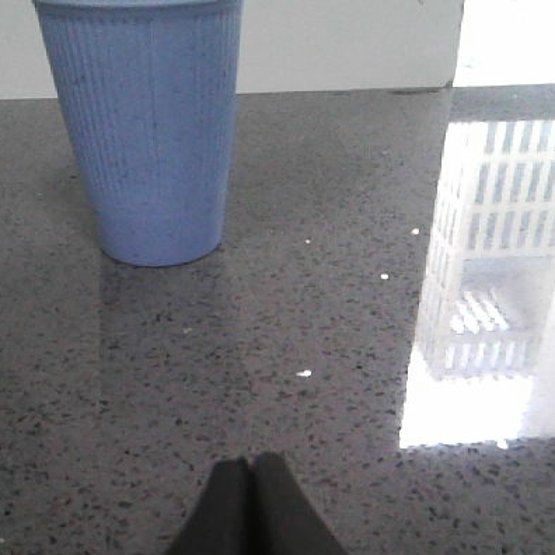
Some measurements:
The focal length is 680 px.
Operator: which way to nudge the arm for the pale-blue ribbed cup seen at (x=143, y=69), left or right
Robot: Left, that's it.
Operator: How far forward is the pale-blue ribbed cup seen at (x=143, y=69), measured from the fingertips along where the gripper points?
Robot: About 16.1cm along the axis.
